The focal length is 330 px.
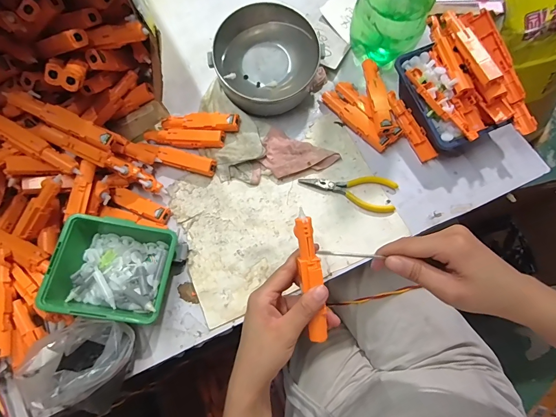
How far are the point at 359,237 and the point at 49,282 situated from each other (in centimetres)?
36.4

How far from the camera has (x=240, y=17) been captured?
44.6 centimetres

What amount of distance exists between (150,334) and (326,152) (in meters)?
0.323

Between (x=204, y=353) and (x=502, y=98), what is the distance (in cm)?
67.5

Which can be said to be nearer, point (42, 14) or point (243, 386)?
point (243, 386)

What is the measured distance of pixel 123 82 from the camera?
44.1 cm

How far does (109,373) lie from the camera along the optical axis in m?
0.341

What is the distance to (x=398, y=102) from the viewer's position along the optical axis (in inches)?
18.56

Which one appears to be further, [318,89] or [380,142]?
[318,89]

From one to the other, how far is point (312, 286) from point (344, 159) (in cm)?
22.1

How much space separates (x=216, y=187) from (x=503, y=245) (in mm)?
1014

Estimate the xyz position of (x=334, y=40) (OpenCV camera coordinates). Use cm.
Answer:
(8.8, -26.5, 51.3)

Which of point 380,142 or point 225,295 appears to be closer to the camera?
point 225,295

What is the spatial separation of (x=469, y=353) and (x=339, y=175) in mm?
301

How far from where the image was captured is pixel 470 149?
17.71 inches

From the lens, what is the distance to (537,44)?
1.618ft

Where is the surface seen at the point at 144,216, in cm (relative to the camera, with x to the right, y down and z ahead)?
(-17.6, 1.0, 42.7)

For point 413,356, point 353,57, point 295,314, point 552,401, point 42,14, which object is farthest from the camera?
point 552,401

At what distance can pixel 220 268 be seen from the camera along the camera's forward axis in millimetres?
414

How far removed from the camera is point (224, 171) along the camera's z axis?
45.4 centimetres

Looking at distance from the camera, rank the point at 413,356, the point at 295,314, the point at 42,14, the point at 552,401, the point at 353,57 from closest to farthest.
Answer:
the point at 295,314 → the point at 42,14 → the point at 413,356 → the point at 353,57 → the point at 552,401

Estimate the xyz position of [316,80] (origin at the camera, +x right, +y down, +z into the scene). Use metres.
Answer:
(0.059, -0.193, 0.492)

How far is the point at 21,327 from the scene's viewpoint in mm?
367
